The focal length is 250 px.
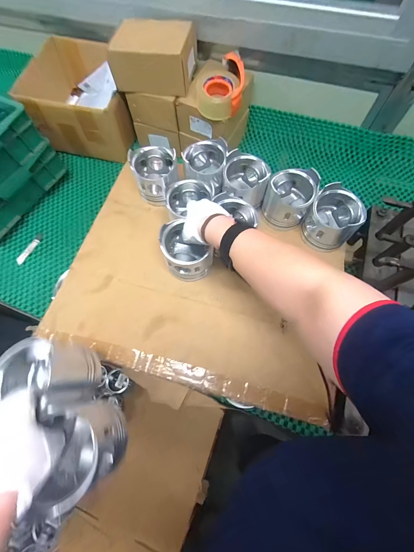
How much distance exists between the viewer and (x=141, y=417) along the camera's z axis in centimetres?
118.8

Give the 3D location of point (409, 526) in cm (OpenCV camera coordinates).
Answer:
(17.8, 22.0, 21.7)

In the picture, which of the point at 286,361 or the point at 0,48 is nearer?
the point at 286,361

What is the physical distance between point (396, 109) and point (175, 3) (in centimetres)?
71.2

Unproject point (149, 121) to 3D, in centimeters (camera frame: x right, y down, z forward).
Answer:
(-18.5, -49.6, 79.2)

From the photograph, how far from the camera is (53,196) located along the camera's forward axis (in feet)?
2.653

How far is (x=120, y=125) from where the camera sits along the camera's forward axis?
2.494 feet

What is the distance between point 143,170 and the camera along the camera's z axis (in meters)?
0.617

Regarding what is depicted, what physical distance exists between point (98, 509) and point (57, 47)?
179.6cm

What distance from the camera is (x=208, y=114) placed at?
0.670 metres

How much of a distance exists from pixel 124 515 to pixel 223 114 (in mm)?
1564

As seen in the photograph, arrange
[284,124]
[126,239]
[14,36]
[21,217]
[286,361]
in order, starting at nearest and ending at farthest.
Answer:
[286,361], [126,239], [21,217], [284,124], [14,36]

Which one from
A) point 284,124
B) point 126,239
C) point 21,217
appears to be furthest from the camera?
point 284,124

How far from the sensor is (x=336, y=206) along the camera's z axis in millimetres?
559

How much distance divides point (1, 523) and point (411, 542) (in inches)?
14.65

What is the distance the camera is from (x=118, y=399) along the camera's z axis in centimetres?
115.2

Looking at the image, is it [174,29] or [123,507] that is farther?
[123,507]

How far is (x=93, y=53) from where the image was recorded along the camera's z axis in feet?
2.900

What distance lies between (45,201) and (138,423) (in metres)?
1.040

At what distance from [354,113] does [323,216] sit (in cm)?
54.9

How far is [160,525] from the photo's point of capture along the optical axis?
3.442ft

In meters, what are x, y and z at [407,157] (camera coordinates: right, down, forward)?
(0.708, -0.419, 0.873)
